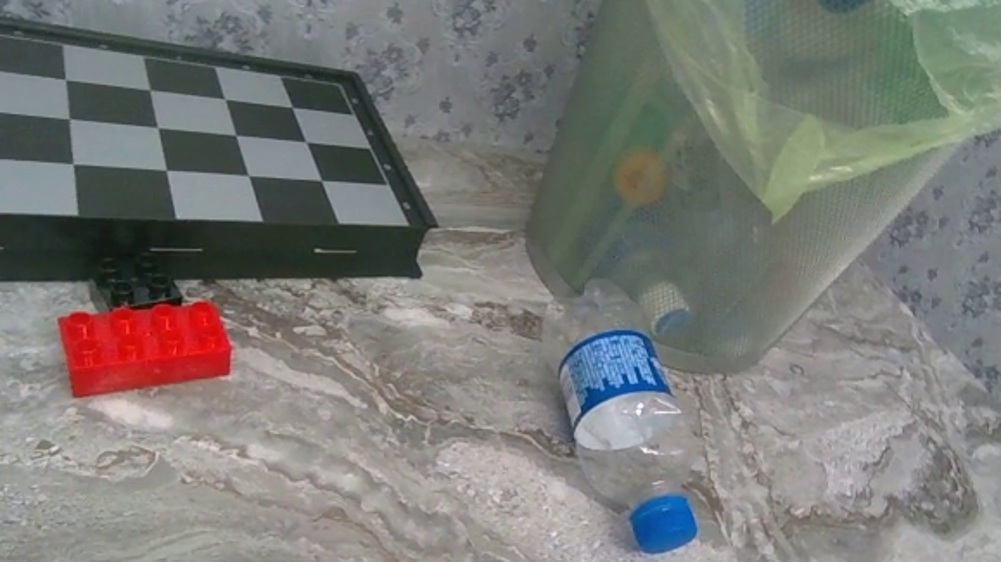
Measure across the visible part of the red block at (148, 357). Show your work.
Actual span ≈ 3.7 cm
Endpoints: (141, 308), (152, 385)
Span in pixels = sqrt((152 - 141)^2 + (385 - 308)^2) = 78 px
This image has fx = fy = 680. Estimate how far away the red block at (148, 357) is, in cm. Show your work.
Depth = focal length * actual span / span in pixels = 680 * 3.7 / 78 = 32.3 cm
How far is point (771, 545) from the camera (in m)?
0.39
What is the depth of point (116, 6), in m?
0.43
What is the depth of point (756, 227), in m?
0.37
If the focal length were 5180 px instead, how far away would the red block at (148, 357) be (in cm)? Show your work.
Depth = focal length * actual span / span in pixels = 5180 * 3.7 / 78 = 245.7 cm
